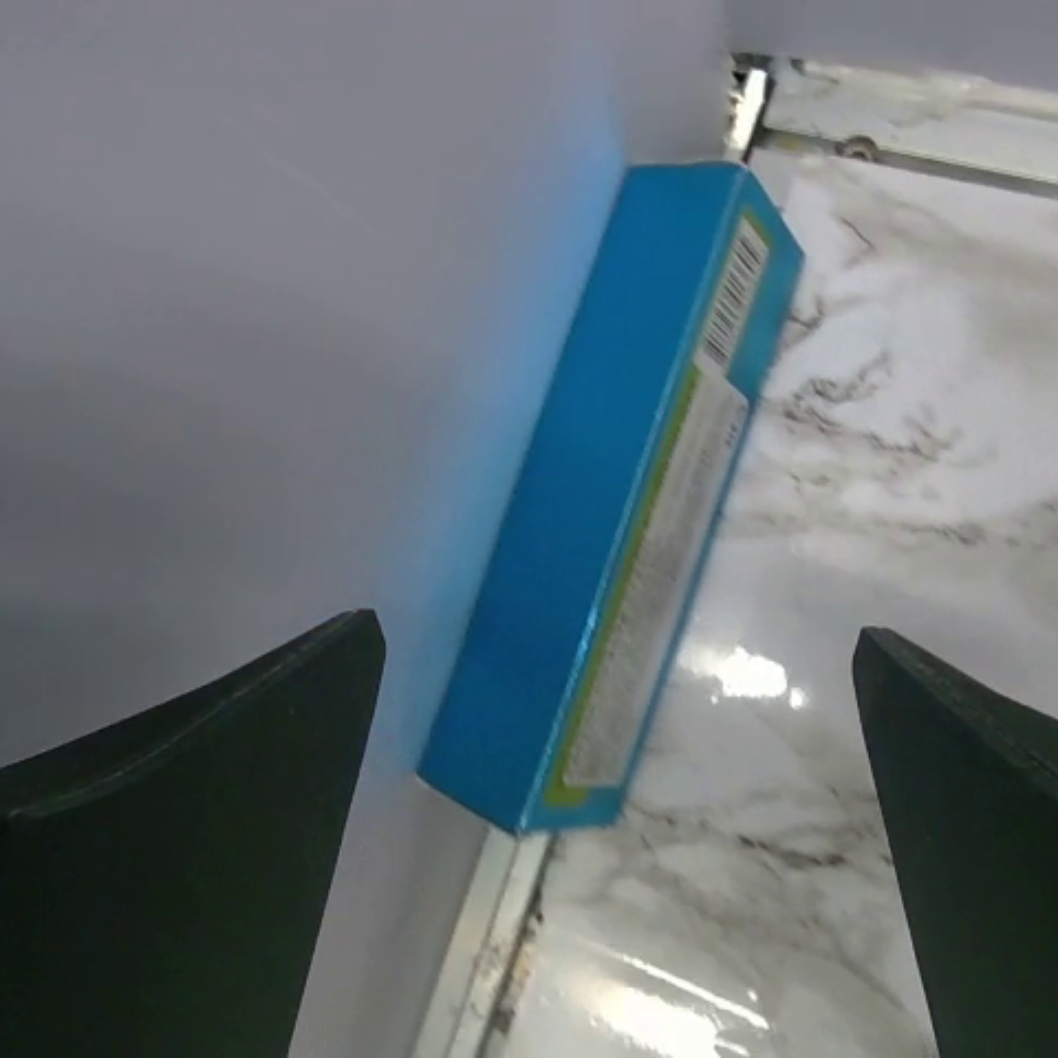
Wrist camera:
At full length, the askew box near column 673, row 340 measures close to 184 mm.
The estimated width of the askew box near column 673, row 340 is 56 mm.
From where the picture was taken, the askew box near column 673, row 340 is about 227 mm away.
